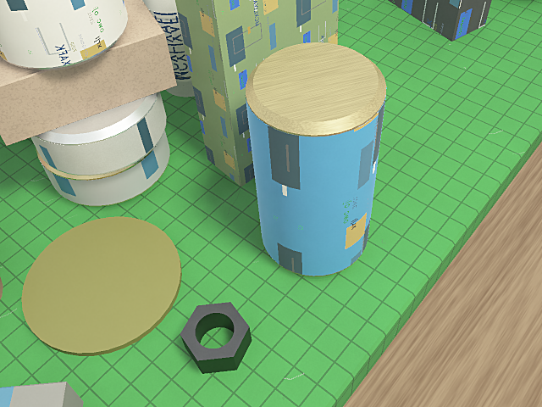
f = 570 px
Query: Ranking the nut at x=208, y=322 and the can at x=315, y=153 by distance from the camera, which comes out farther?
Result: The nut
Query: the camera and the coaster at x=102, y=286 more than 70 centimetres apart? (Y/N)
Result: N
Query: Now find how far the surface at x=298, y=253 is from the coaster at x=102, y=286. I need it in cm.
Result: Around 11.9 centimetres
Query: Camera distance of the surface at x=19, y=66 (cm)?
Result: Around 29.9 centimetres
